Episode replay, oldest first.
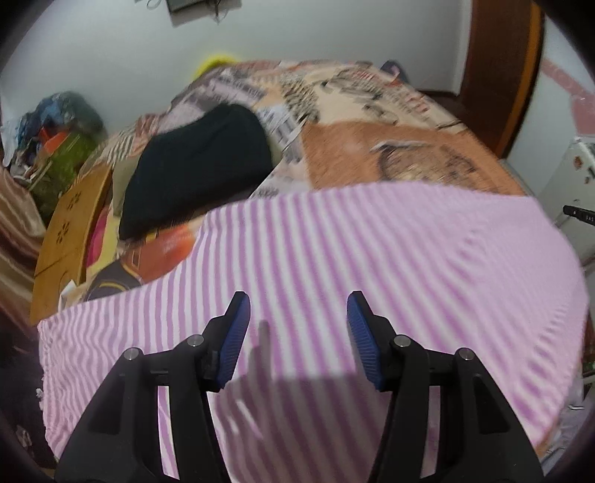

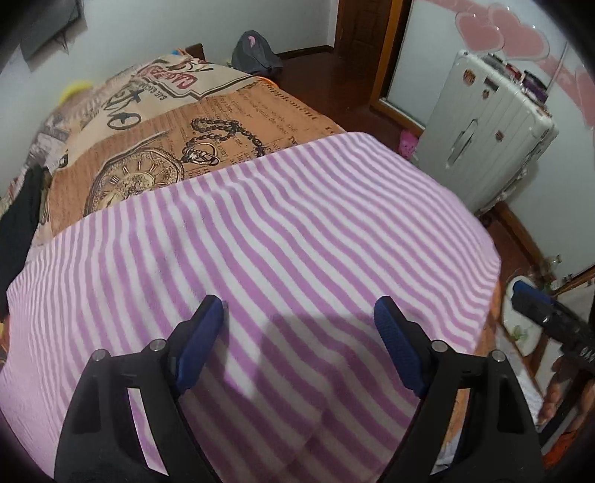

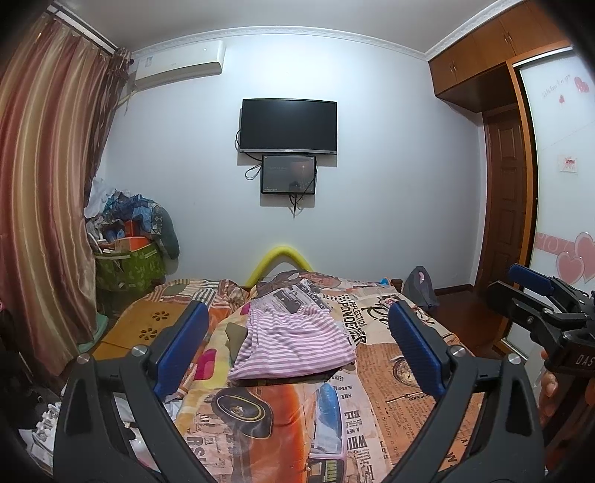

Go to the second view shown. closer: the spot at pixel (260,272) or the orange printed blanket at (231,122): The spot at pixel (260,272)
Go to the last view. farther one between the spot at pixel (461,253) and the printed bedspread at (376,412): The spot at pixel (461,253)
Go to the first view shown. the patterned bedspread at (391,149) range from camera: 0.289 m
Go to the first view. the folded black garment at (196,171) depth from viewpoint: 0.280 m
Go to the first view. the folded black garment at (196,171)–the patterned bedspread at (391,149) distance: 0.273 m
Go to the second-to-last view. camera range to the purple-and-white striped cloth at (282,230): 0.160 m
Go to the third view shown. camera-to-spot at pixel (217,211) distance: 1.669 m
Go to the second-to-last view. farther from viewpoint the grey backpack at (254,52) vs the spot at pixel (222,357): The grey backpack at (254,52)
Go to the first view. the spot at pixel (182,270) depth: 0.197 m
